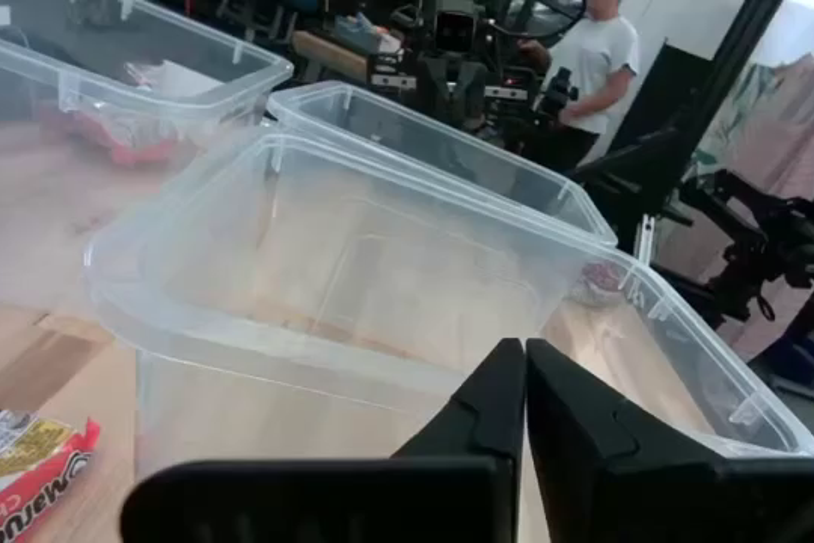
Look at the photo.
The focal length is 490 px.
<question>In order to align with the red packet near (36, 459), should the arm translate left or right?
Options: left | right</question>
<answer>left</answer>
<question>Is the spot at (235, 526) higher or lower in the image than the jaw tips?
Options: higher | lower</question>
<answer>lower</answer>
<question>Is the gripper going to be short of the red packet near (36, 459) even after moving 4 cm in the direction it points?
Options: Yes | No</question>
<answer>Yes</answer>
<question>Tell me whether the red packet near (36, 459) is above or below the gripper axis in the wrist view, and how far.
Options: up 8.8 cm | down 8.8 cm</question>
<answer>down 8.8 cm</answer>
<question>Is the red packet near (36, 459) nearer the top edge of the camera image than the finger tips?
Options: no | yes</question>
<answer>no</answer>
